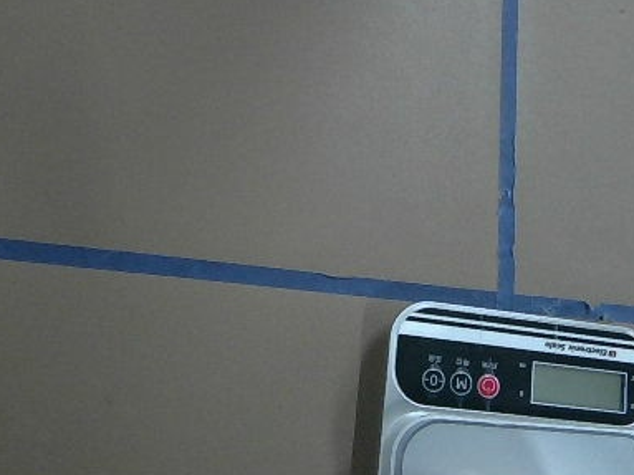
Question: Say the depth of pixel <485, 411>. Measure in cm.
Answer: 38.4

Question: Is pixel <449, 17> in front of pixel <47, 293>, as seen from the camera?
Answer: no

Question: How long would a straight line from pixel <485, 411> to pixel <358, 139> be? Measure in cm.
Answer: 15.7

Question: how far is pixel <47, 293> from pixel <406, 283> in real life
Measure in cm.
Answer: 17.9

Question: Give me the range from the camera to pixel <326, 307>. Measure in cm.
Answer: 39.8

Question: Depth reading at pixel <406, 283>? Measure in cm.
Answer: 40.8

Question: How far is pixel <358, 139> from where the picture was taken? Measure in cm.
Answer: 41.7

